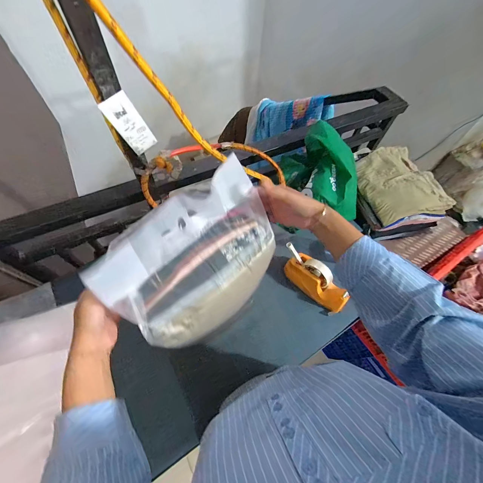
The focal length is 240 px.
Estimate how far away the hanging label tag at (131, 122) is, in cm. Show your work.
Opposite edges: (109, 97), (146, 150)
Physical size ≈ 13.7 cm
Size in the image = sqrt((146 - 109)^2 + (150 - 97)^2) = 65 px
Distance = focal length * physical size / size in the image = 240 * 13.7 / 65 = 50.6 cm
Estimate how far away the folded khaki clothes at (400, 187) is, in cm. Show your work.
Opposite edges: (379, 147), (429, 221)
Physical size ≈ 32.2 cm
Size in the image = sqrt((429 - 379)^2 + (221 - 147)^2) = 89 px
Distance = focal length * physical size / size in the image = 240 * 32.2 / 89 = 86.8 cm
